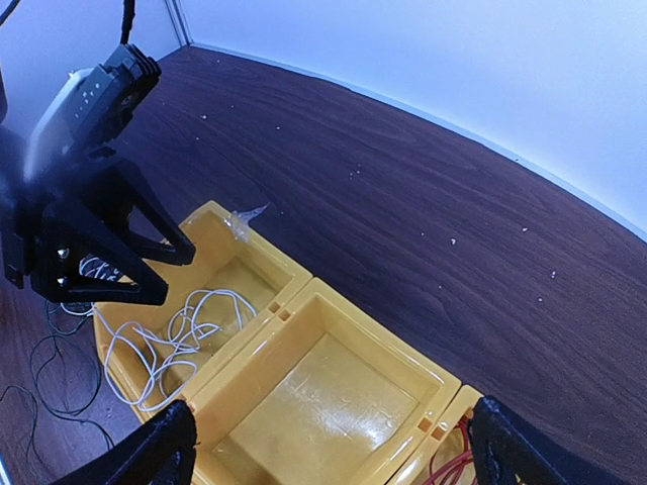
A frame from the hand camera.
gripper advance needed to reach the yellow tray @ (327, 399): 119mm
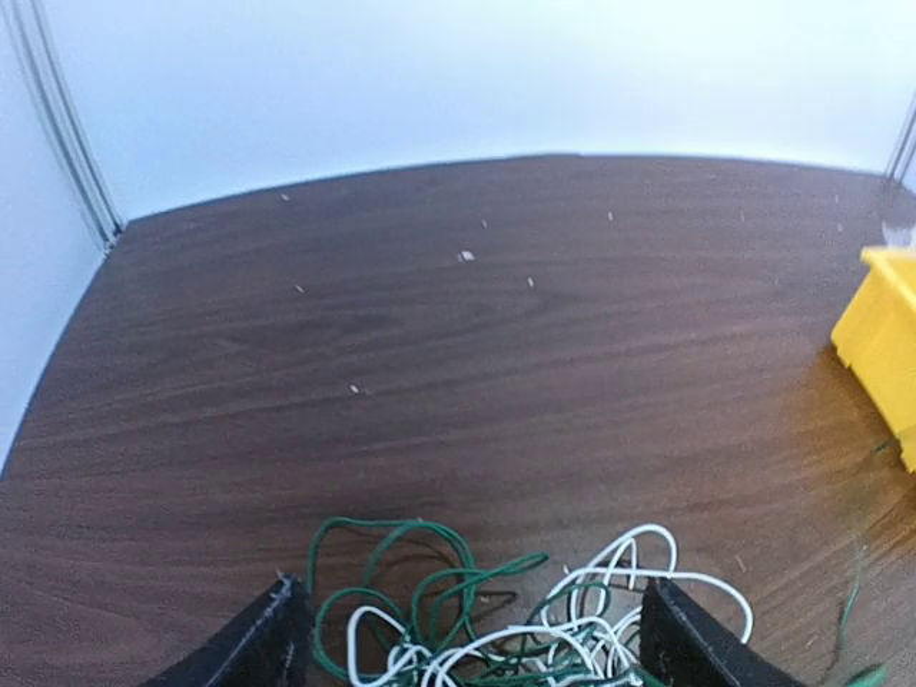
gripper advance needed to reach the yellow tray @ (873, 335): 168mm
